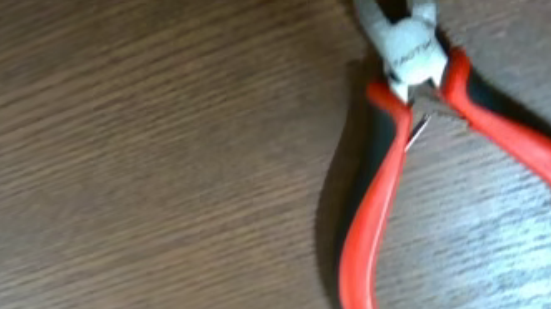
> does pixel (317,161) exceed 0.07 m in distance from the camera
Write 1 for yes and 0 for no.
1
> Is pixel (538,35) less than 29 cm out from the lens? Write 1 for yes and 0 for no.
1
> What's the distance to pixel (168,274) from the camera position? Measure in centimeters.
Approx. 16.1 cm.
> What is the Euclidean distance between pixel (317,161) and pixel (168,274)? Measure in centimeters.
Approx. 5.7 cm.
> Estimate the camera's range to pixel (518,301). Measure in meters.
Approx. 0.160 m.
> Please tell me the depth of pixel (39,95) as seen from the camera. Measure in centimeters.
Approx. 14.4 cm.
